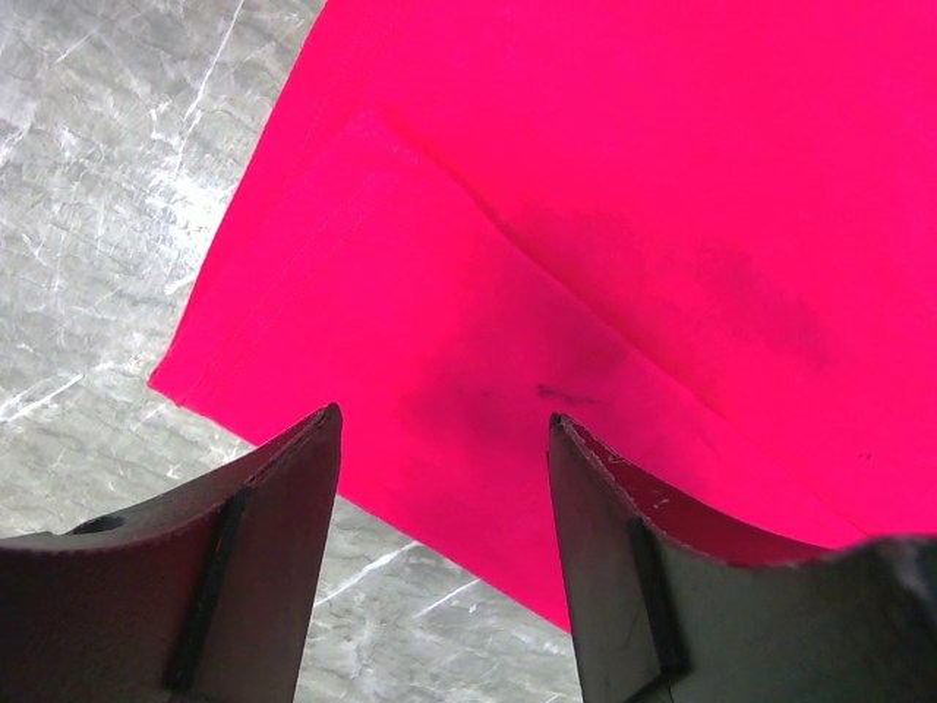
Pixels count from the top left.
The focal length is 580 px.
Give me the fingertip distance to the pinkish-red t-shirt near column 659, row 220. Report lengths in centimetres. Reply in plain English.
Close to 10.3 cm.
